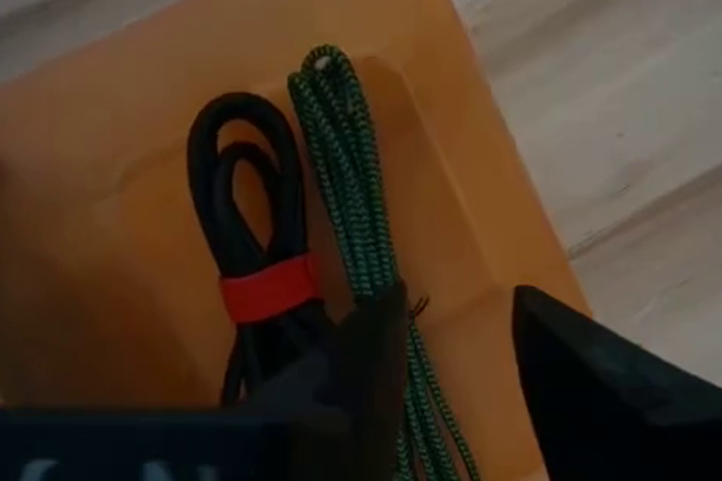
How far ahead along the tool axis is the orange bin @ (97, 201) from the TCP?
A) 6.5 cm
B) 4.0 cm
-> A)
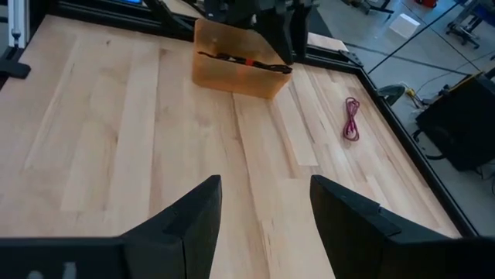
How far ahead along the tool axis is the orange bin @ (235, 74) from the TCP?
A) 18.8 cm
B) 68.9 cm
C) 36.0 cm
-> C)
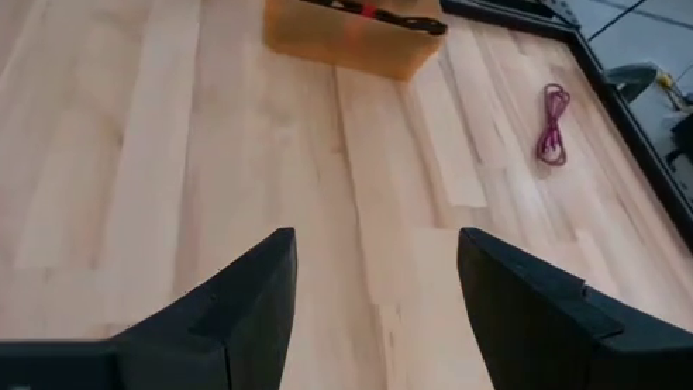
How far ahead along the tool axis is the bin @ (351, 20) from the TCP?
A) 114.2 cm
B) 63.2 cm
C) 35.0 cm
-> C)
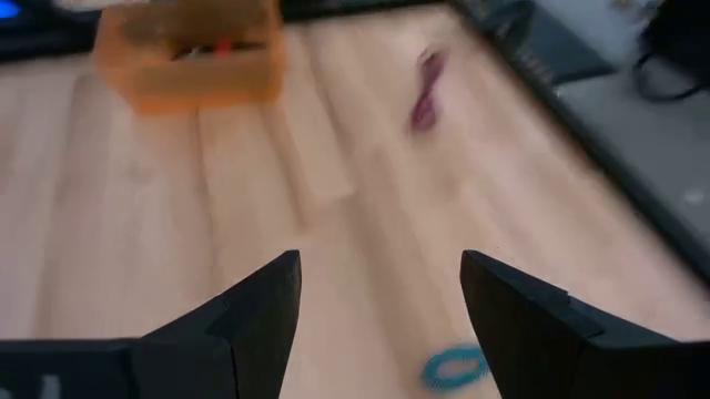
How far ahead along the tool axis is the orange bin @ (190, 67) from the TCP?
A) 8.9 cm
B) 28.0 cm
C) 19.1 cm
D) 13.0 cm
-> B)
